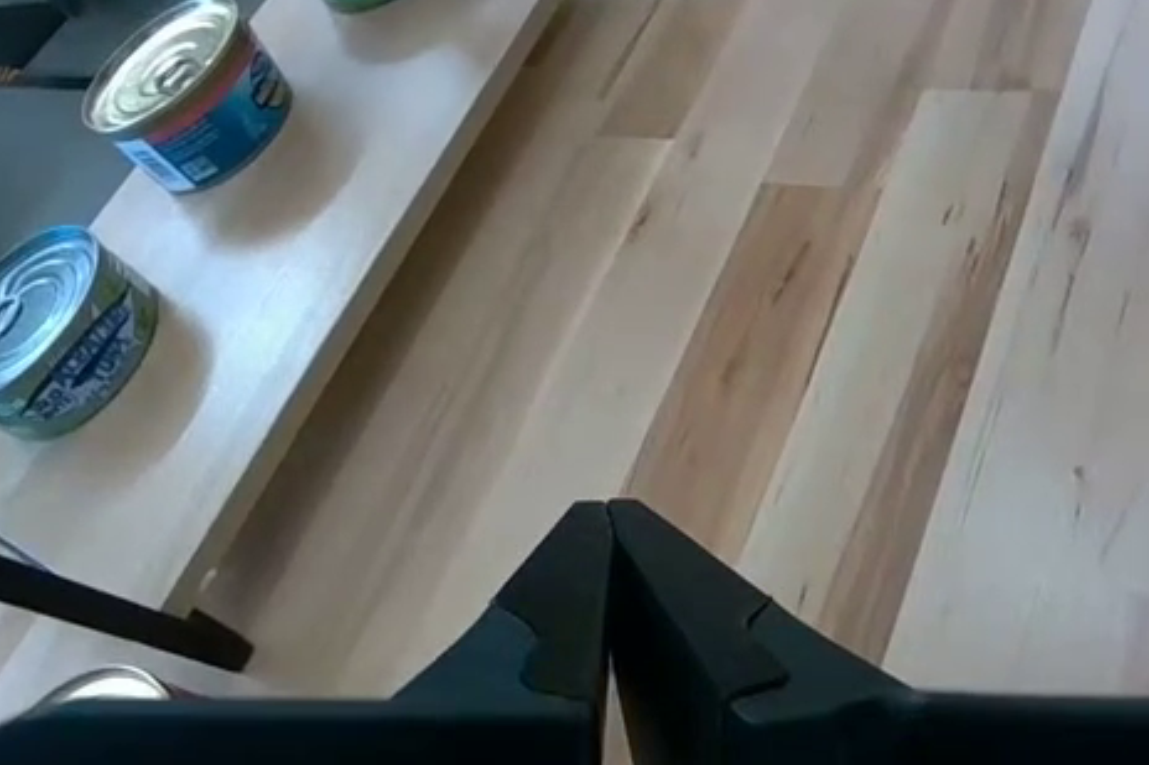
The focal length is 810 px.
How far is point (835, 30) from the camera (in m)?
0.321
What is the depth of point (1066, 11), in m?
0.280
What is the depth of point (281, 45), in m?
0.409
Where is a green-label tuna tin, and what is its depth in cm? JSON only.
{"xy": [48, 332], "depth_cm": 30.0}
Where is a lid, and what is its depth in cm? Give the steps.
Position in the image: (164, 60)
Edges: (84, 121), (237, 6)
Apparent size = sqrt((237 - 84)^2 + (121 - 6)^2) = 191 px
True size: about 8.6 cm
Depth = focal length * true size / apparent size = 810 * 8.6 / 191 = 36.5 cm
